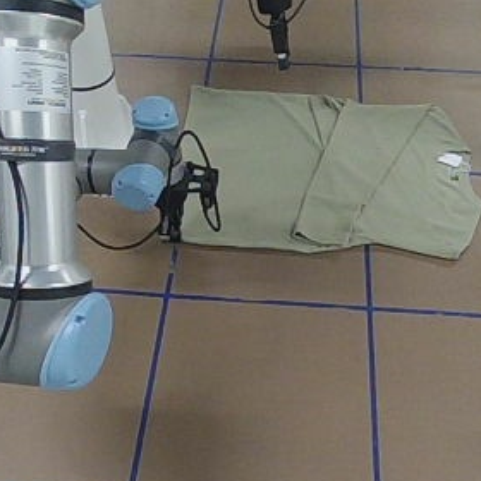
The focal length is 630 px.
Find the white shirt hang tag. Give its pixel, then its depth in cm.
(449, 158), 147.3 cm
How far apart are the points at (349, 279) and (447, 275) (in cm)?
20.1
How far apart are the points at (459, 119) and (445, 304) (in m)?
0.587
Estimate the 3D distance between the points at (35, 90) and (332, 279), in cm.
74.7
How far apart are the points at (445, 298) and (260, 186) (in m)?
0.482
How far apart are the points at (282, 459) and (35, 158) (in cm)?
62.6
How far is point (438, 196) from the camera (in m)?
1.407
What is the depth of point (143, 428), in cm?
108.7
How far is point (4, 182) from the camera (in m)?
0.681
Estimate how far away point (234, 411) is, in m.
1.108
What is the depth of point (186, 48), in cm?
173.8
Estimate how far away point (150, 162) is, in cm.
101.6
